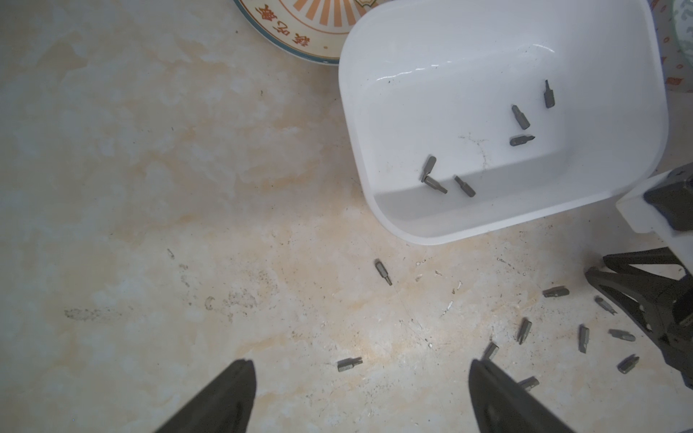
(1) Depth estimate for the spot at pixel (409, 377), please. Use centimetres. Digits only.
Solution: 24.2
(2) Length of the straight line joining the spot at pixel (118, 188) and the spot at pixel (409, 377)? Use centimetres. Digits only.
Solution: 32.2
(3) How far is it from the spot at pixel (619, 130) over to the spot at pixel (466, 18)? Use centimetres. Digits only.
Solution: 15.4
(4) Give the depth of the spot at pixel (593, 111) relative to the camera. Use centimetres. Digits only.
Solution: 21.6
